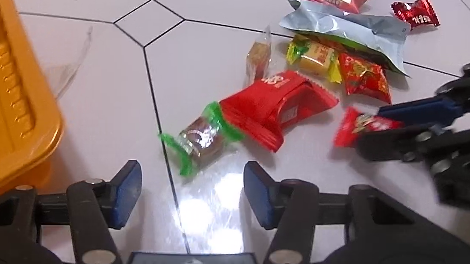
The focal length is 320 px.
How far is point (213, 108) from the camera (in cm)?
19.7
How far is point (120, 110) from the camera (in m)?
0.219
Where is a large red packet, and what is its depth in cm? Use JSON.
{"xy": [273, 103], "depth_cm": 18.1}
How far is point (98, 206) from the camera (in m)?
0.085
